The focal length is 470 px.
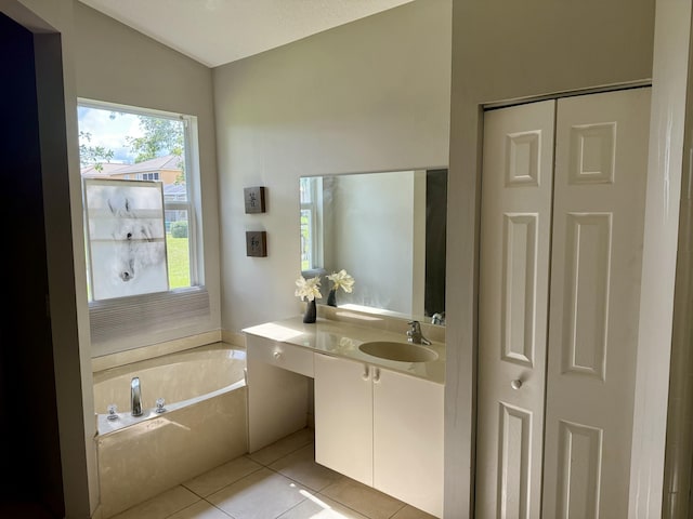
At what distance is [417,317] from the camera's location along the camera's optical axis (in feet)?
8.90

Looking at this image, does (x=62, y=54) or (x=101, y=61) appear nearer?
(x=62, y=54)

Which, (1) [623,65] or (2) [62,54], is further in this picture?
(2) [62,54]

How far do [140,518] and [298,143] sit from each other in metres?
2.35

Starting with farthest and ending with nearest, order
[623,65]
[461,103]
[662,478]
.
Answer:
1. [461,103]
2. [623,65]
3. [662,478]

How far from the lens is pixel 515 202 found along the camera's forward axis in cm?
170

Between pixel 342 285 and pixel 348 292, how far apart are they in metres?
0.05

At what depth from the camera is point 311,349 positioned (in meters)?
2.57

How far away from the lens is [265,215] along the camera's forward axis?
134 inches

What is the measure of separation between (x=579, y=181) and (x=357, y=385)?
141 centimetres

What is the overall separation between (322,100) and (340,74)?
204mm

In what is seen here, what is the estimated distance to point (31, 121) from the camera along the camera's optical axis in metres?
2.25

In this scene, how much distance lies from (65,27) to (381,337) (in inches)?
85.5

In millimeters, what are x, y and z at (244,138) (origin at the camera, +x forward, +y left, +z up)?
(3471, 757, 893)

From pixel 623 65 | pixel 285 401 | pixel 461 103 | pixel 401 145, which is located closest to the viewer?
pixel 623 65

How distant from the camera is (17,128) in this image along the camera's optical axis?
2352mm

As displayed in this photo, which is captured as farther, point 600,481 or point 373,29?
point 373,29

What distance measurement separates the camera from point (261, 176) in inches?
134

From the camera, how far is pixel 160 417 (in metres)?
2.58

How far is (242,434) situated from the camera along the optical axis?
2.98m

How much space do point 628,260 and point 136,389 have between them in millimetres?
2437

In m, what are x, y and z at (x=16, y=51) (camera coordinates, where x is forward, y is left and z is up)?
(2.31, 1.62, 1.03)

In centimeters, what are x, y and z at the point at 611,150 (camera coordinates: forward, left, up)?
(150, -85, 35)
